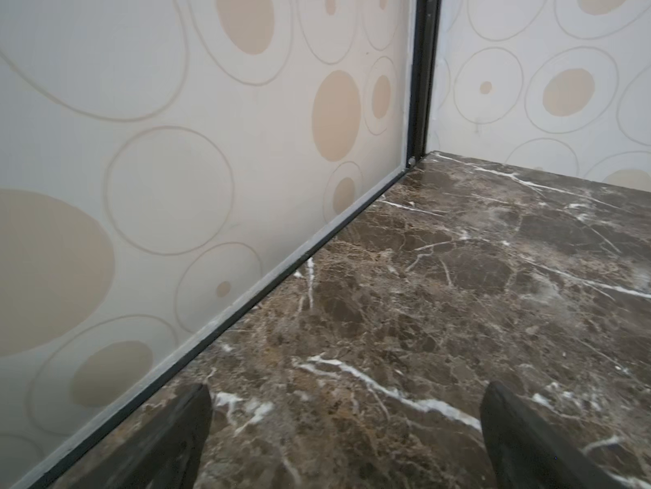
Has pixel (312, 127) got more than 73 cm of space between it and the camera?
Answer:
No
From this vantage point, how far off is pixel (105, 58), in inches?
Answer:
7.3 in
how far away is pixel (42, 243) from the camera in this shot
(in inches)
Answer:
7.6 in
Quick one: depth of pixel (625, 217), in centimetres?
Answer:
29.8 cm
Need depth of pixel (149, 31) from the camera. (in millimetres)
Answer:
197 mm
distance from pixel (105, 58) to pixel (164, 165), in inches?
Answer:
2.7 in
